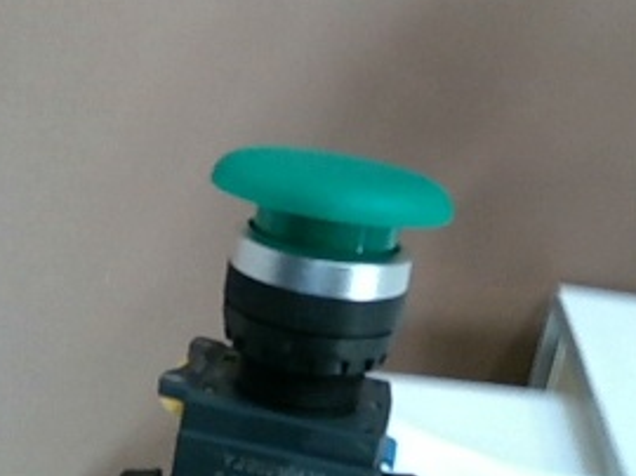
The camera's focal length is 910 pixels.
camera range to the button at <305, 312>	5.5 inches.
est. distance the point at <453, 467> to the button at <305, 312>	9.7 inches.
the point at <406, 453> / the point at <394, 236> distance	9.3 inches.
shallower of the point at <394, 236> and the point at <375, 31>	The point at <394, 236>.
depth at the point at <406, 453>	14.4 inches.
depth reading for the point at <159, 213>	17.9 inches.
which nearer the point at <604, 187> or the point at <453, 467>	The point at <453, 467>.
estimated depth of the point at <394, 24>	16.0 inches.
